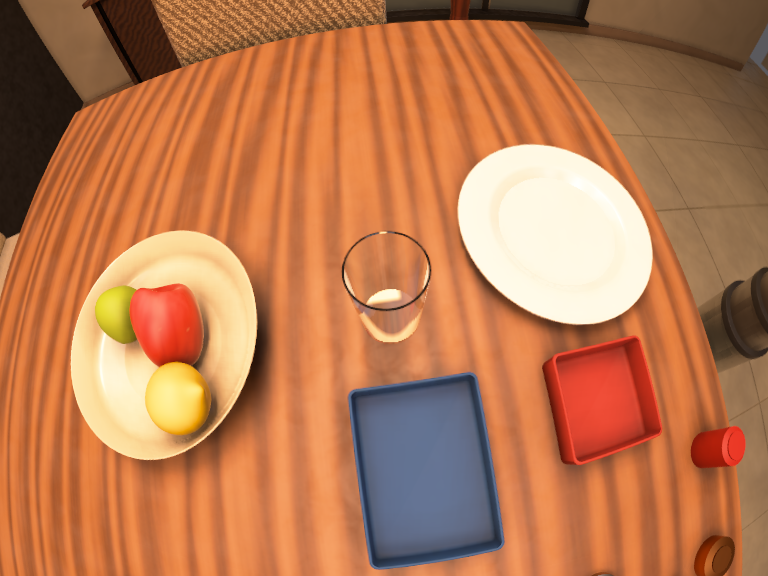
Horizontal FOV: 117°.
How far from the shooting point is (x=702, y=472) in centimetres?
28.6

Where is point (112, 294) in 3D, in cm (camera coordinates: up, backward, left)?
(-0.7, -33.9, 30.1)

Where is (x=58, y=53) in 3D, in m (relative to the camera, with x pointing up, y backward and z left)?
(1.589, -1.484, 2.206)

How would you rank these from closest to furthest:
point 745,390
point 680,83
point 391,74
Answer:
1. point 391,74
2. point 745,390
3. point 680,83

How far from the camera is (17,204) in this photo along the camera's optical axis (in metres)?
1.379

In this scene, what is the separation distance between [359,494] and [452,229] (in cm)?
30.6

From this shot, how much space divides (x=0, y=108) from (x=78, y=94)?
0.807m

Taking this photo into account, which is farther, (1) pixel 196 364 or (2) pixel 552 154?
(2) pixel 552 154

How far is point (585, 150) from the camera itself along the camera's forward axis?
18.92 inches

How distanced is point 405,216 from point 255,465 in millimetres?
325

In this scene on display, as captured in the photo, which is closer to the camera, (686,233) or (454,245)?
(454,245)

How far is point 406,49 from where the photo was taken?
1.985 ft

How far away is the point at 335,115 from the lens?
1.733ft

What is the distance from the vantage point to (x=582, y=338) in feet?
1.204

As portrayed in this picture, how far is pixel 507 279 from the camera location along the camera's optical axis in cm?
38.3

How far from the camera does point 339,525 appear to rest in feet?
1.000

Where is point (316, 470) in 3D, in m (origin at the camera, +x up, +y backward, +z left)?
(-0.176, -0.328, 0.065)

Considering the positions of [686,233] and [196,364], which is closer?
[196,364]

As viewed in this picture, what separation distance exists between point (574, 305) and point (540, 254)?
0.074 m

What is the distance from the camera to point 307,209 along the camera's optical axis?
454mm

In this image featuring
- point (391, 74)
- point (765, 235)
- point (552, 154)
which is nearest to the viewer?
point (552, 154)

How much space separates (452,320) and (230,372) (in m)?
0.238

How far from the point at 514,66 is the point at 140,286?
70.1cm
